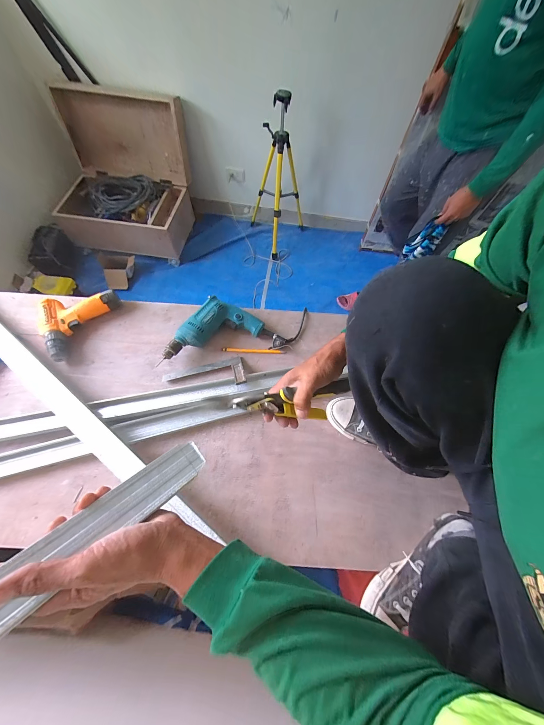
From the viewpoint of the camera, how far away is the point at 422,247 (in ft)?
3.345

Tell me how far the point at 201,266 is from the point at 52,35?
1.110 meters

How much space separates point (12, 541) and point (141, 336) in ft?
1.589

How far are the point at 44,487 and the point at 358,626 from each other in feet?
2.031

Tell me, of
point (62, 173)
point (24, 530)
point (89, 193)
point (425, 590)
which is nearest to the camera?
point (425, 590)

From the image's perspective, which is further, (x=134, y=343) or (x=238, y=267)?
(x=238, y=267)

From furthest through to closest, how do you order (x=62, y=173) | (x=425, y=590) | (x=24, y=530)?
(x=62, y=173), (x=24, y=530), (x=425, y=590)

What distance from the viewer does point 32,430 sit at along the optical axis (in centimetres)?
55.5

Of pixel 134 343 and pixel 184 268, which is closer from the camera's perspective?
pixel 134 343

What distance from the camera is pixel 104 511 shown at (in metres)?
0.276

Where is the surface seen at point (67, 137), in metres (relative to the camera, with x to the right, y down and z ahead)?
(-1.143, -1.262, 1.412)

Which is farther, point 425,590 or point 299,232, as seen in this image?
point 299,232

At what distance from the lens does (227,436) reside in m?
0.593

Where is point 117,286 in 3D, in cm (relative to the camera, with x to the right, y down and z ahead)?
(-90.1, -44.4, 146.9)

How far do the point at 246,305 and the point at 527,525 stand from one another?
1525 millimetres

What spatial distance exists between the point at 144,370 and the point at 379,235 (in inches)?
64.05

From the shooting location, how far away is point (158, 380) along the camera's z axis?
64.0 centimetres

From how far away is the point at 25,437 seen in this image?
0.551 m

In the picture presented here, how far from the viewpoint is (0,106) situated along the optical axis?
4.087 ft

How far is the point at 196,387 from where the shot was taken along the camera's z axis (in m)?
0.614

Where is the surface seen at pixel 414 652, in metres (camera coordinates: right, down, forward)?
(0.133, 0.271, 0.236)

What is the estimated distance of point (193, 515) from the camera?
1.554 ft

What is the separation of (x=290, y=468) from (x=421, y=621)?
0.297m
